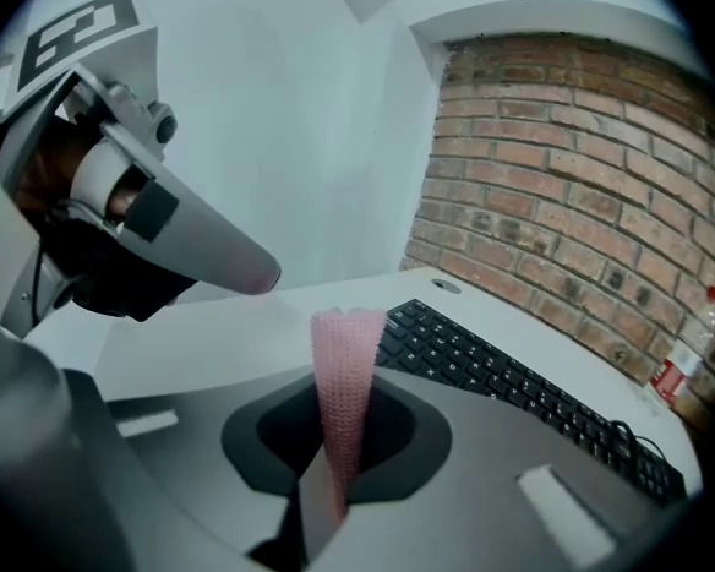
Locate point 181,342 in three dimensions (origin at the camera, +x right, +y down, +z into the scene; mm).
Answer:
(-157, 54, 123)

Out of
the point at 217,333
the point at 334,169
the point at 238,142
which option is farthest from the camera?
the point at 334,169

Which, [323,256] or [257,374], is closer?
[257,374]

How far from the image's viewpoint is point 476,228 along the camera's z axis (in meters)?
0.389

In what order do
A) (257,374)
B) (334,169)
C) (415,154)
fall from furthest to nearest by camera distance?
(415,154)
(334,169)
(257,374)

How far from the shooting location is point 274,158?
0.940ft

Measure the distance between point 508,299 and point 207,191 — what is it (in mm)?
662

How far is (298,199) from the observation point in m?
0.343

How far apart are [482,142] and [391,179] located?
0.822ft

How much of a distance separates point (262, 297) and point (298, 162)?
0.276m

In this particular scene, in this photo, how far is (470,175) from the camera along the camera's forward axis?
37.0 centimetres

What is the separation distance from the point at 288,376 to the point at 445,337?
142mm

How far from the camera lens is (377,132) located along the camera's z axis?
0.340m

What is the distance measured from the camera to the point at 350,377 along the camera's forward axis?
71mm

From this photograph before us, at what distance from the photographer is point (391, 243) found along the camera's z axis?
1.719ft

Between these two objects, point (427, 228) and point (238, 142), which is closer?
point (238, 142)

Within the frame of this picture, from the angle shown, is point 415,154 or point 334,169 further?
point 415,154

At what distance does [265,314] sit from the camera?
0.622ft

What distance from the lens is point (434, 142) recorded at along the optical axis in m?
0.414

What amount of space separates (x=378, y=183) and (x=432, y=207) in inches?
6.58

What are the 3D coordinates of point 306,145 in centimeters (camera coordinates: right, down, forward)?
(-9.8, -27.8, 29.9)

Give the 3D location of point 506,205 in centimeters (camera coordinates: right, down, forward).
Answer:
(33.3, -17.3, 32.8)

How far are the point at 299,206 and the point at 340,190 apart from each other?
98mm
